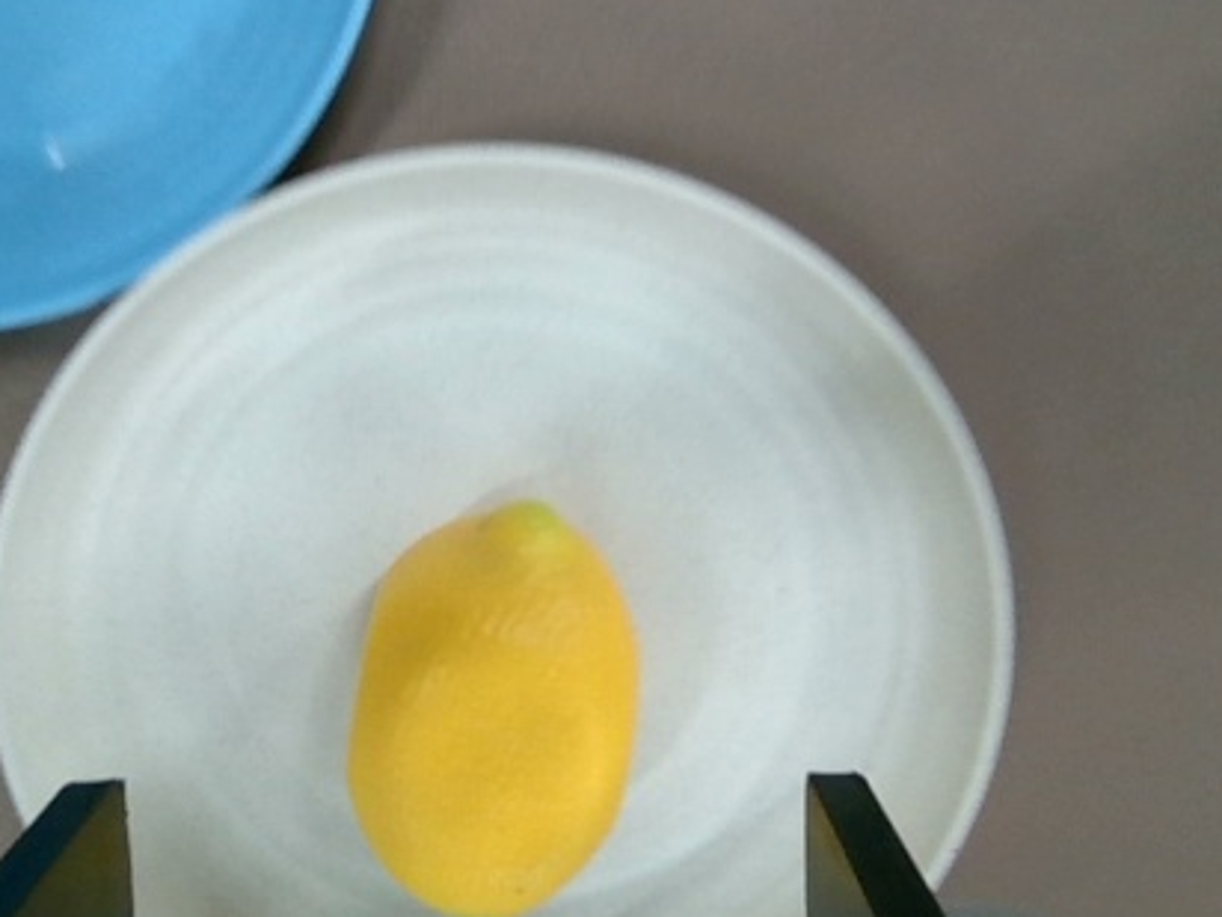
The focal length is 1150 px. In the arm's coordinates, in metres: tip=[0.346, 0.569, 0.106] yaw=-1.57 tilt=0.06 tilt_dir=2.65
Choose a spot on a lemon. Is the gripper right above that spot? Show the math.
Lemon: pixel (499, 672)
Where the gripper would land: (491, 648)
Error right in the picture ≈ 0.001 m
Error up in the picture ≈ -0.004 m
Picture right, in the arm's axes = (cos(yaw), sin(yaw)) = (cos(-1.57), sin(-1.57)) = (0.001, -1.000)
Picture up, in the arm's axes = (-sin(yaw), cos(yaw)) = (1.000, 0.001)
Move = error right × picture right + error up × picture up = 0.001 × (0.001, -1.000) + (-0.004) × (1.000, 0.001) = (-0.004, -0.001) m
New position = tip + move = (0.346, 0.569) + (-0.004, -0.001) = (0.342, 0.568) m
Length of the move = √((-0.004)² + (-0.001)²) = 0.004 m
Lined up (within 0.02 m)? 0.004 < 0.02, so yes
